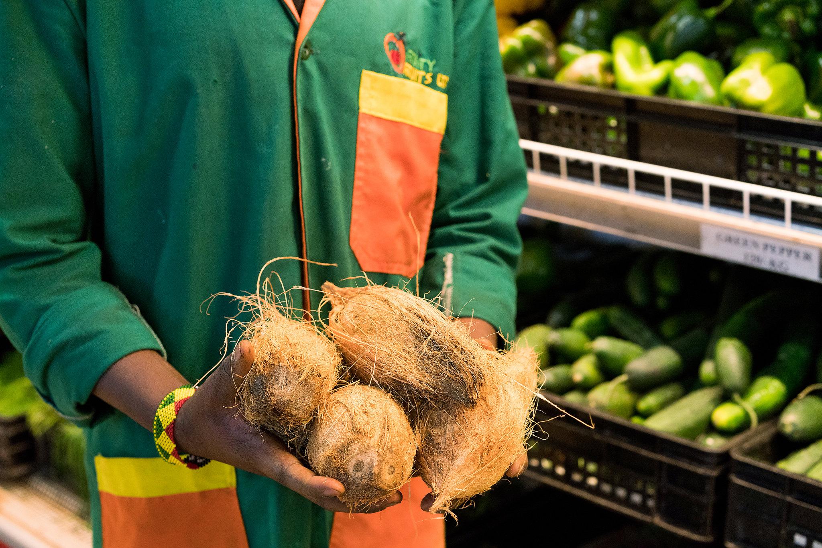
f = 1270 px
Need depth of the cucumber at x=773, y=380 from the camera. 1.57 m
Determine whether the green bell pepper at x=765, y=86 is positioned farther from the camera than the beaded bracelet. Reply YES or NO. YES
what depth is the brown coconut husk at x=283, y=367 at 1.04 m
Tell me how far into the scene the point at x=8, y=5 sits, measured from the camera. 1.08 m
